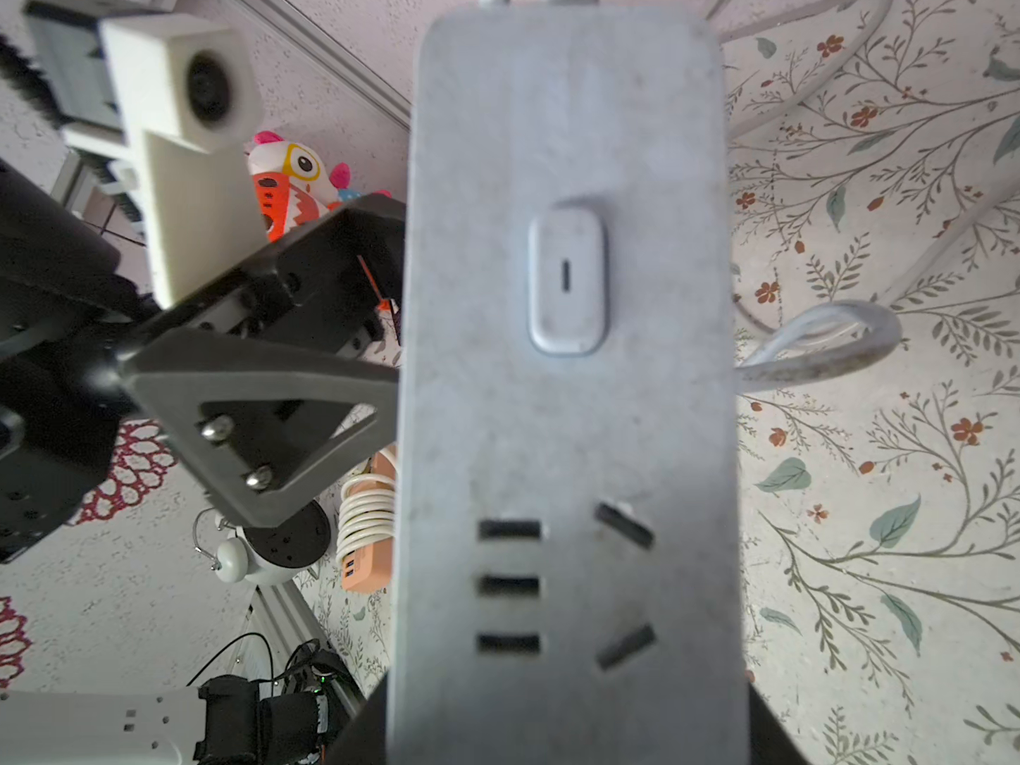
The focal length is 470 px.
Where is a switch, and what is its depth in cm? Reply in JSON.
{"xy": [567, 241], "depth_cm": 6.3}
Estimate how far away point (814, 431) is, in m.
0.305
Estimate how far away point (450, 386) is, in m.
0.062
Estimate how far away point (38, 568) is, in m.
0.599
